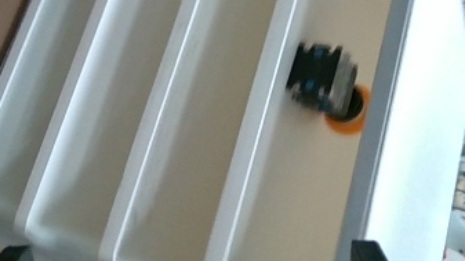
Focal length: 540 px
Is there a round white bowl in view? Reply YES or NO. NO
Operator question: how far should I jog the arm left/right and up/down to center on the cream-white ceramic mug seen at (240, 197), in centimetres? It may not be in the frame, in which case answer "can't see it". can't see it
